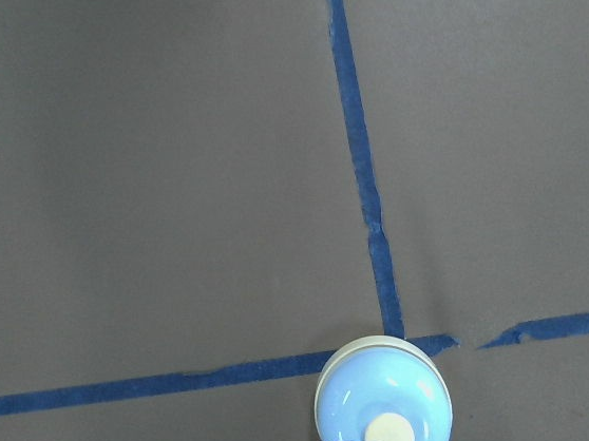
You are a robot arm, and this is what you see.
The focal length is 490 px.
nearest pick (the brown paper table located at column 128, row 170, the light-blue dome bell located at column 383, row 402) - The light-blue dome bell
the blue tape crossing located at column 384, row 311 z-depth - 243 mm
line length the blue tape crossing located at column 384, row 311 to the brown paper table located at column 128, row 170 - 152 mm
